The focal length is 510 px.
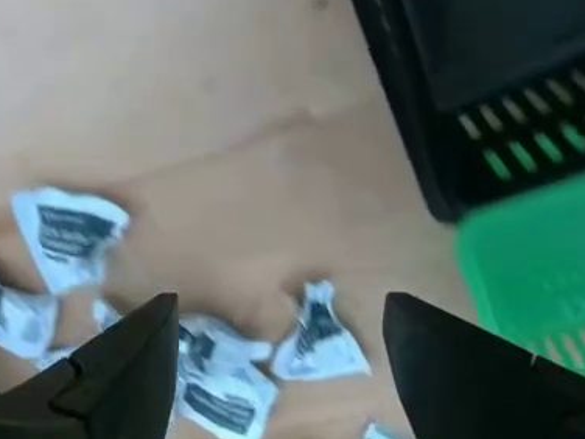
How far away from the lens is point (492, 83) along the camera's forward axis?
172 mm

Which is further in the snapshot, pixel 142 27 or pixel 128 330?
pixel 142 27

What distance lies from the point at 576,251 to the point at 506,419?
159 millimetres

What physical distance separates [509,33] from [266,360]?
16.3cm

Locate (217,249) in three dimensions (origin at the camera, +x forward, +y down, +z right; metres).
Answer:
(0.209, 0.013, -0.032)

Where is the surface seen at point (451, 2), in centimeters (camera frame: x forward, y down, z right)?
(16.0, -6.6, 4.8)

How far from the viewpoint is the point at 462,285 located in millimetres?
214

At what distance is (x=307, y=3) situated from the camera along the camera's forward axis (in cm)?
16.2

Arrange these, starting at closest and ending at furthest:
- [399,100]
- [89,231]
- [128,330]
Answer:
1. [128,330]
2. [399,100]
3. [89,231]

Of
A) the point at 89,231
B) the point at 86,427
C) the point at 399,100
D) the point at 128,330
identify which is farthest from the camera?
the point at 89,231

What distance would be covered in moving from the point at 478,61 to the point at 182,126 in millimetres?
102

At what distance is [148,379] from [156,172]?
12.5cm

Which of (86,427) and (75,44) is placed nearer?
(86,427)

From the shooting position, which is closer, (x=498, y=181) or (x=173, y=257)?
(x=498, y=181)

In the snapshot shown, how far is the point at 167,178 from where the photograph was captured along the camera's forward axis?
19.3 centimetres

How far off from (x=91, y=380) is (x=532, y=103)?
153 millimetres

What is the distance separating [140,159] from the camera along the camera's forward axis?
0.189m

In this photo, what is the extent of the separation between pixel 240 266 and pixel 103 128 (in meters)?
0.079

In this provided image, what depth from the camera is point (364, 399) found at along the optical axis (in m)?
0.249

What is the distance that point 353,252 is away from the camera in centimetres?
20.8

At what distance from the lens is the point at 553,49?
167 millimetres

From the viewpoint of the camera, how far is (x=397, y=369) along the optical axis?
101mm

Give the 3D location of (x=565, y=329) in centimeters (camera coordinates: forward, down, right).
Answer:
(22.2, 4.6, 11.2)
